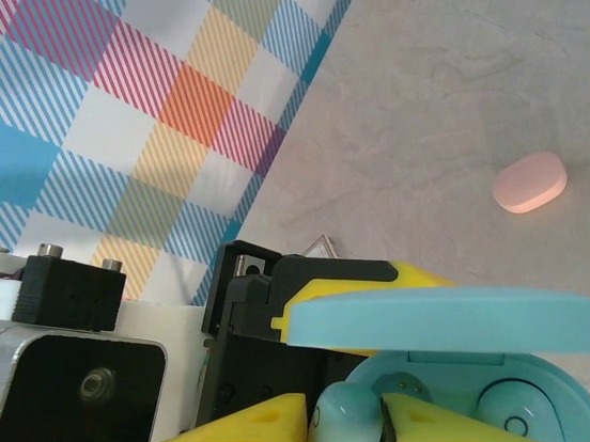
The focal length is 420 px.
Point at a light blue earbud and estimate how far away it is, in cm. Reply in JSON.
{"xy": [345, 429], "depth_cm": 8.4}
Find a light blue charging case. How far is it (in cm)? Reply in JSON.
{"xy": [460, 342], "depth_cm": 6.0}
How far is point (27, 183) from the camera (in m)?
0.506
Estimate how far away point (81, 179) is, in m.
0.542
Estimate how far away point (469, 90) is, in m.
0.450
